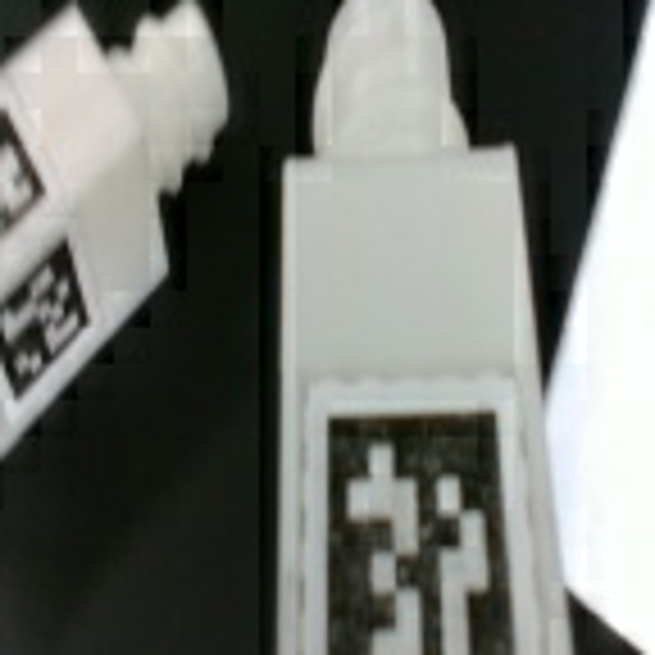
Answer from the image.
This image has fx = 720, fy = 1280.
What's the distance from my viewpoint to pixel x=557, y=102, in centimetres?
22.0 centimetres.
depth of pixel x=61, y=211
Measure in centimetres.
16.9 centimetres.
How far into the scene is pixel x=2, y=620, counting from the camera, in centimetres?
16.8 centimetres.
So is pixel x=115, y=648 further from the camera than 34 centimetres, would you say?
No.
